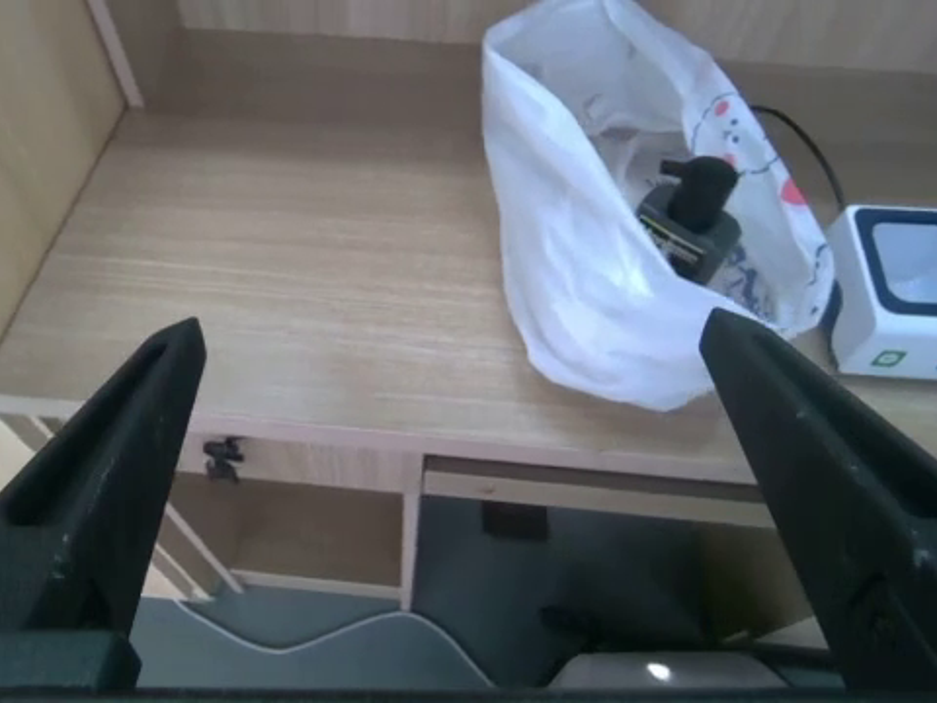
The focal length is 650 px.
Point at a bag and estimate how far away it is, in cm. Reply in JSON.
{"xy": [606, 254], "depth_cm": 38.4}
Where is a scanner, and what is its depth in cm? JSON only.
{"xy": [928, 289], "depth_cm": 43.4}
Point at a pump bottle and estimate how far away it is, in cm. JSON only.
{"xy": [693, 211], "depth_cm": 40.2}
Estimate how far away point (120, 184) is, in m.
0.57
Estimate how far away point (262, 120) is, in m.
0.62
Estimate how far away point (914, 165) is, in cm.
59.2
